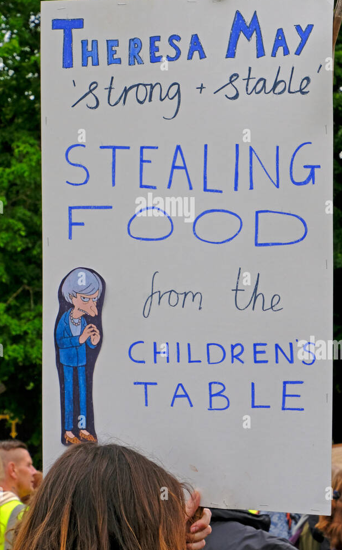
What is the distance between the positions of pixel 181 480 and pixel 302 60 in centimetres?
118

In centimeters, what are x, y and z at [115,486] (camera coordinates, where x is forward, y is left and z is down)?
(184, 11, 42)

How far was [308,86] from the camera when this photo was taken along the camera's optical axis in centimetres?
251

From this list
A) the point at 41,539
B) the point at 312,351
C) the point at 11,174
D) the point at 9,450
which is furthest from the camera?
the point at 11,174

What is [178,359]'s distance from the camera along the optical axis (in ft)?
8.17

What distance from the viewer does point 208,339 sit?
248 centimetres

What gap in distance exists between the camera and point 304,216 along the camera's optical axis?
245 centimetres

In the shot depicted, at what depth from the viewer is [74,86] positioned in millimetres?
2604

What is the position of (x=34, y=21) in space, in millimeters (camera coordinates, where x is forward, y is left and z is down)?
(12755, 1909, -3545)

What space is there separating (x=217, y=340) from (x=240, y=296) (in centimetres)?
13

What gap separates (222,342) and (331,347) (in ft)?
0.97

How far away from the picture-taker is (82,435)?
8.15 feet

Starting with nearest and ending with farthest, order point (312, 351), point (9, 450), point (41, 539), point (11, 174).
point (41, 539)
point (312, 351)
point (9, 450)
point (11, 174)

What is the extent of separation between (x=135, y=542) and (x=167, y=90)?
130cm

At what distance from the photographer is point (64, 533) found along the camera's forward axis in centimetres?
178

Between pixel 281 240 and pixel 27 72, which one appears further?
pixel 27 72

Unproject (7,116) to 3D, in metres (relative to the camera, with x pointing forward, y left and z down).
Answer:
(13.15, 2.35, -2.28)

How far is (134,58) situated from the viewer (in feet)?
8.53

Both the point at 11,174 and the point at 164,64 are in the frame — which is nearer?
the point at 164,64

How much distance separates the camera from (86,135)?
2577 millimetres

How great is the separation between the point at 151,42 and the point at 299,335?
36.3 inches

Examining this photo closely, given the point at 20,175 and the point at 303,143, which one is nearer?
the point at 303,143

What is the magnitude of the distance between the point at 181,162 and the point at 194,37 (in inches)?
14.2
